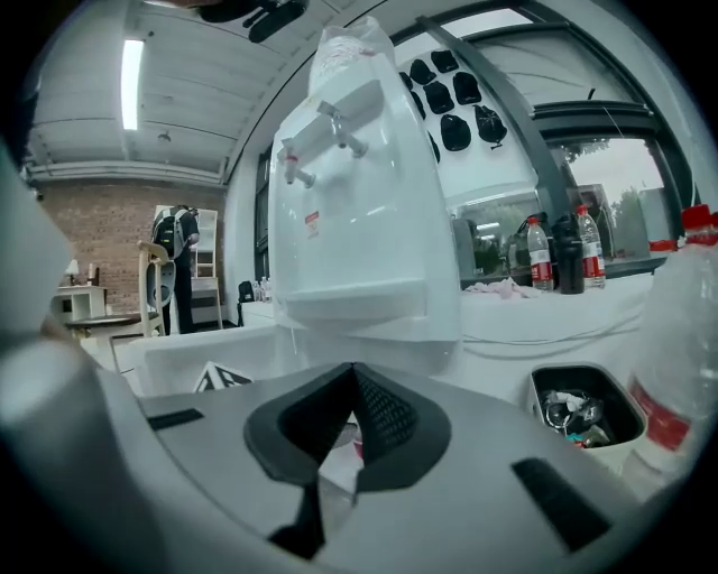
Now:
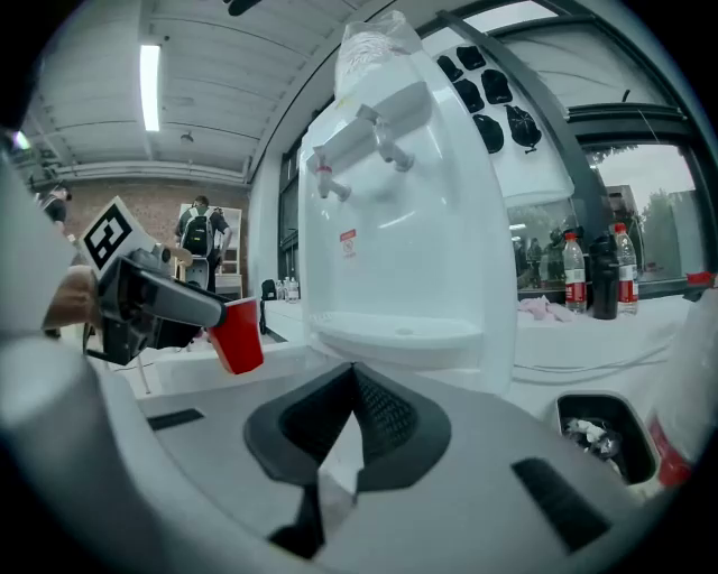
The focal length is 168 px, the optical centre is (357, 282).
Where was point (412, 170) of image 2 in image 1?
[365, 157]
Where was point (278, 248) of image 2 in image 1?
[255, 249]
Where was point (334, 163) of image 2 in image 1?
[302, 154]
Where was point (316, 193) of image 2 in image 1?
[283, 180]
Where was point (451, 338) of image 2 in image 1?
[395, 288]
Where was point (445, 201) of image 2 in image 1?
[392, 178]
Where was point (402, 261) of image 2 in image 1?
[357, 234]
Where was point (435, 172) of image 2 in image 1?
[385, 157]
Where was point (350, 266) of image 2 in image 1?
[314, 245]
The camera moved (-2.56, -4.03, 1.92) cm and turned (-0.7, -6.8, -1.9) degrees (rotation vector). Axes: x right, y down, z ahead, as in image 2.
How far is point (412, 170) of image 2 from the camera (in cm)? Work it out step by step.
In image 1: (365, 157)
Lens distortion: too large to triangulate
Estimated depth ≈ 18.2 cm
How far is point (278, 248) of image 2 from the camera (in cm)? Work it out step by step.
In image 1: (255, 249)
Lens distortion: too large to triangulate
Estimated depth ≈ 214.3 cm
